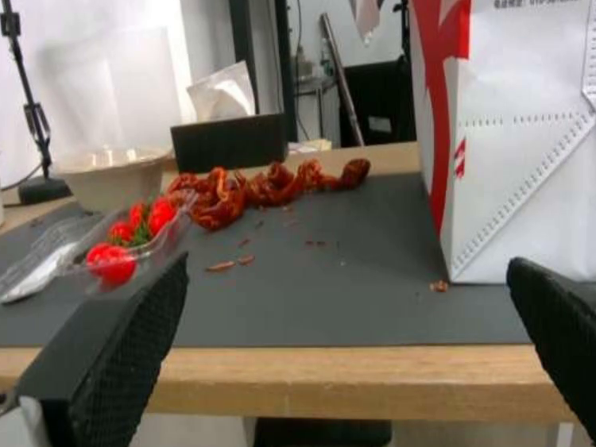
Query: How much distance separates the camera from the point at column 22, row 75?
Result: 849 mm
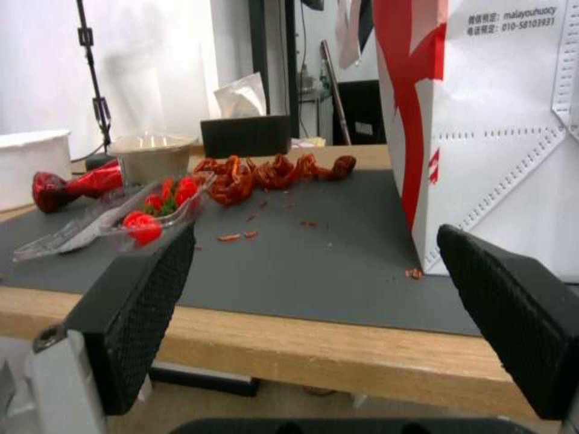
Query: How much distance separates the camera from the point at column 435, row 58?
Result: 229 mm
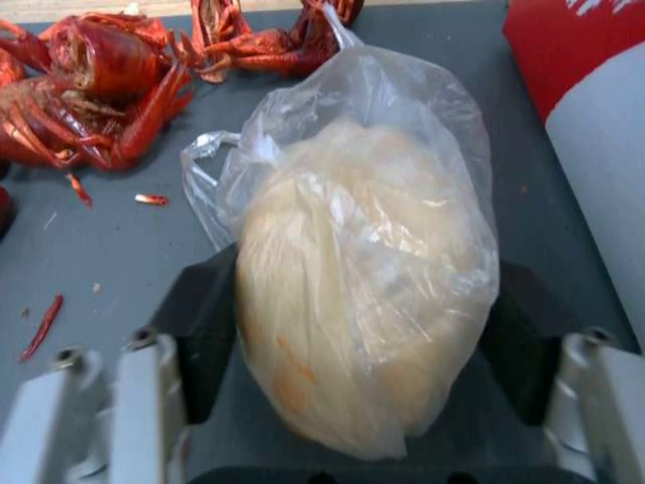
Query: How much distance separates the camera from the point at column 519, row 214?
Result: 145 mm
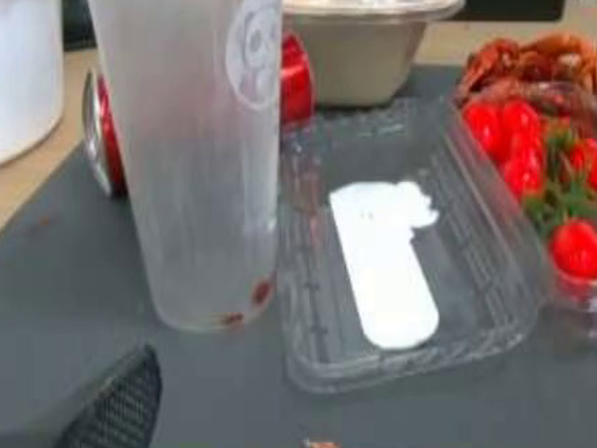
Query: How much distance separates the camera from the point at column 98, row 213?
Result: 379 mm
